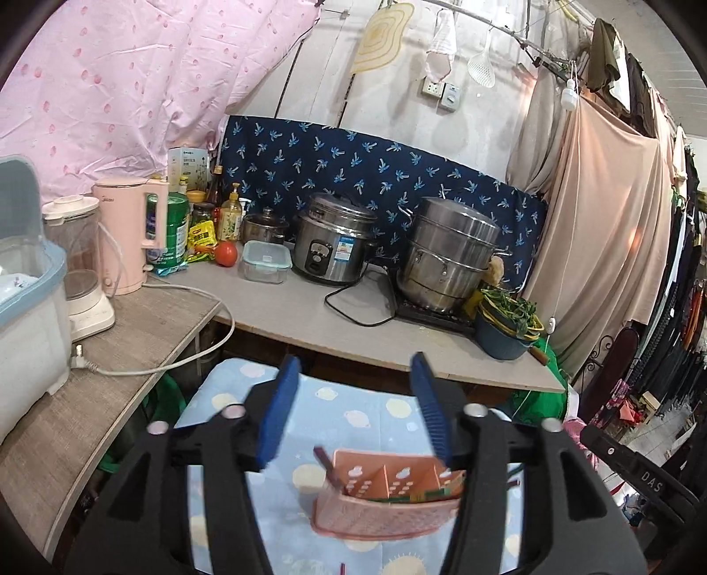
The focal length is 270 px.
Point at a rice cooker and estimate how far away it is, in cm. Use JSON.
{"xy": [332, 246], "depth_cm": 80.0}
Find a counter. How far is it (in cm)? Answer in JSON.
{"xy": [309, 310], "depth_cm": 70.2}
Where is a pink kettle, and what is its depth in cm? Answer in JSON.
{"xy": [128, 235], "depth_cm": 41.3}
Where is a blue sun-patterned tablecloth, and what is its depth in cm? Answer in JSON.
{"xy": [354, 412], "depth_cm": 47.0}
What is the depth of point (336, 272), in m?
0.84
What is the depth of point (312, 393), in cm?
48.9
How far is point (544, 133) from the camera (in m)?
0.84
